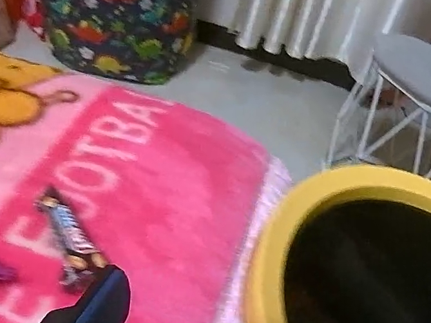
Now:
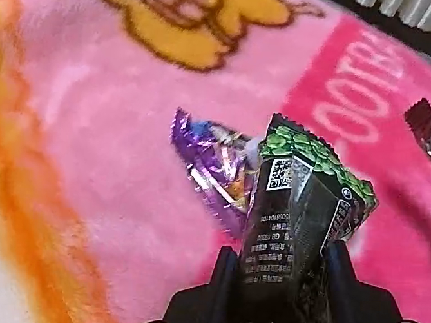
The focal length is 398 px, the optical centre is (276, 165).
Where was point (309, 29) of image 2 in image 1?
[57, 117]
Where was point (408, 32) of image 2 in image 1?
[298, 64]
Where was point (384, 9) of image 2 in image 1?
[269, 47]
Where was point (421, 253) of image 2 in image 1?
hidden
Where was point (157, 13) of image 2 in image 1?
out of view
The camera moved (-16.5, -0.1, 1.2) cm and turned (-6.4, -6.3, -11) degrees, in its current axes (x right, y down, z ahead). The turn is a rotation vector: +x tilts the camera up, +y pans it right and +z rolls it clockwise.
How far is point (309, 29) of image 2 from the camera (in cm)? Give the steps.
Same point in image 1: (57, 117)
Lens distortion: too large to triangulate
Depth ≈ 29.7 cm
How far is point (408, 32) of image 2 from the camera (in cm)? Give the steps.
Same point in image 1: (298, 64)
Lens distortion: too large to triangulate
Depth ≈ 143.7 cm
